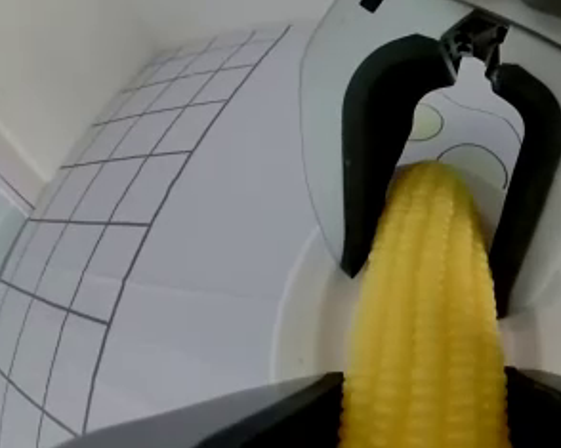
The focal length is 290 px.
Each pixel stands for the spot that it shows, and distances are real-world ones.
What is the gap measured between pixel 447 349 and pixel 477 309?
0.02 m

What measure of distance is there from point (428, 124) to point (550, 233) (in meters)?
0.14

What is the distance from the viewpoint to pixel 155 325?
0.515 feet

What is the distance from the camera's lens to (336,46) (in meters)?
0.08

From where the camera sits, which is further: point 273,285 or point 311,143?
point 273,285

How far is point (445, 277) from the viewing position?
0.249 feet

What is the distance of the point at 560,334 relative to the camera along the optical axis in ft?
0.24

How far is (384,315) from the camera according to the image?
0.255 ft

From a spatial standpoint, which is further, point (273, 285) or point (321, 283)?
point (273, 285)

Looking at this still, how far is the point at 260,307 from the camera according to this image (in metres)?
0.14

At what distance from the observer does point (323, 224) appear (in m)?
0.10

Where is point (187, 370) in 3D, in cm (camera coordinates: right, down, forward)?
(-4.7, 6.6, 13.5)

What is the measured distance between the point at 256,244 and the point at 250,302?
3.2 cm

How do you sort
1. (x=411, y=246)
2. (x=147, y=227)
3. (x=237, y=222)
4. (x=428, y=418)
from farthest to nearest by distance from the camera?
(x=147, y=227)
(x=237, y=222)
(x=411, y=246)
(x=428, y=418)

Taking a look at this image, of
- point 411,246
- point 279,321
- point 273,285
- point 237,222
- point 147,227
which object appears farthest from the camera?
point 147,227

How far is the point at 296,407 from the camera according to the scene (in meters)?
0.07

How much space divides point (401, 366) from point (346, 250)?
1.82 inches

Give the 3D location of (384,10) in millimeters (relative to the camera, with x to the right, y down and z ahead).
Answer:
(24, -62, 70)

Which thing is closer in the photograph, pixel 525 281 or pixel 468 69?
pixel 525 281

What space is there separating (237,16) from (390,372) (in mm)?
453

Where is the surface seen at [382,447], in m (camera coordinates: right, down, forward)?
(0.019, 0.054, 0.056)

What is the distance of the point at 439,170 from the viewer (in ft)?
0.32
